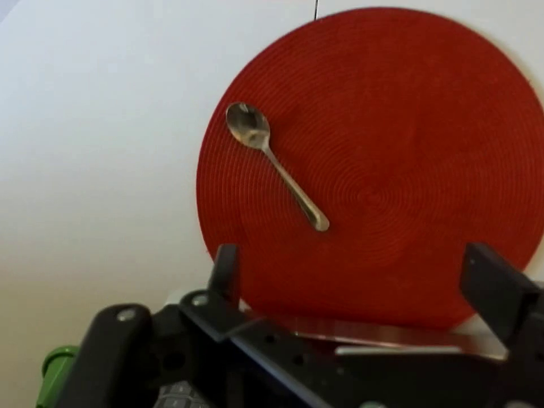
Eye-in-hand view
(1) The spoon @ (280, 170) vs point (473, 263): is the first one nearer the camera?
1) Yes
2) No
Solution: 2)
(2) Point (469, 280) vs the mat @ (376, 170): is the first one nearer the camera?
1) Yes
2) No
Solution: 1)
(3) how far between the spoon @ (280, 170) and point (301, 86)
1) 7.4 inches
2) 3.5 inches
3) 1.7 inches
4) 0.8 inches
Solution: 2)
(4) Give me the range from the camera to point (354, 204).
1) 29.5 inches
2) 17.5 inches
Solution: 2)
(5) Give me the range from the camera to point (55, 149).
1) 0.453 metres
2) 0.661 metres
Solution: 1)
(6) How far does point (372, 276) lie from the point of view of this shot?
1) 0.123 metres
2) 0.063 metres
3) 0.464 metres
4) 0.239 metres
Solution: 3)
